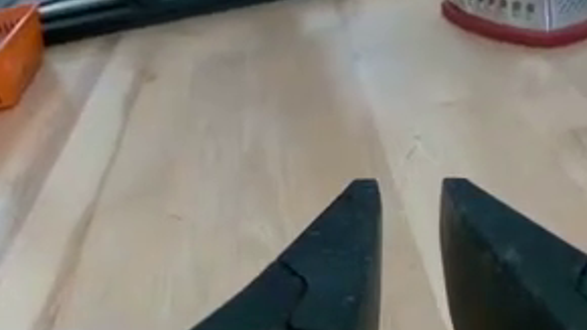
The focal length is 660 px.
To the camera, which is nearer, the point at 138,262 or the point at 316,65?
the point at 138,262

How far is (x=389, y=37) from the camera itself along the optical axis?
0.57 m

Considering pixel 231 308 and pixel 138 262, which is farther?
pixel 138 262

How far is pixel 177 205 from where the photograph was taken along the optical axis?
419mm

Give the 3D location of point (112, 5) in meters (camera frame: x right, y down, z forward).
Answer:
(-0.206, -0.183, 0.749)

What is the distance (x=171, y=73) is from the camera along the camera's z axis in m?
0.60

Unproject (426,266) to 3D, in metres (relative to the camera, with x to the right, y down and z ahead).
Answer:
(0.066, 0.049, 0.326)

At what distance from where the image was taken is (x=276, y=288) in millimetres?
70

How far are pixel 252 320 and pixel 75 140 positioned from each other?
0.49 m

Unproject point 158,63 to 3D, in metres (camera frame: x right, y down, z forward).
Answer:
(-0.127, -0.098, 0.630)

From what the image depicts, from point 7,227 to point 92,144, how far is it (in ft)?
0.32

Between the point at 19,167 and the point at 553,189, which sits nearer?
the point at 553,189

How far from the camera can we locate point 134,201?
0.43 metres

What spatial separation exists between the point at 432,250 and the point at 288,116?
0.19 m

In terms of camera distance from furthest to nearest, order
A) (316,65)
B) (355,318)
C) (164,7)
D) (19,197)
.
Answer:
(164,7) → (316,65) → (19,197) → (355,318)

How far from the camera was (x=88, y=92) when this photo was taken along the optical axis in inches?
23.87

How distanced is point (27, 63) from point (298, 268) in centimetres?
63.9

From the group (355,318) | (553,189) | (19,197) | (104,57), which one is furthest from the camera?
(104,57)

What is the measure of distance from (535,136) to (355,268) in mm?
354

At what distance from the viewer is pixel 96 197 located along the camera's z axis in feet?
1.46

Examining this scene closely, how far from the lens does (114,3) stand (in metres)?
0.75

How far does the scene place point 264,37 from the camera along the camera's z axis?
0.63m

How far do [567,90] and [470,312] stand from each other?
1.275 feet
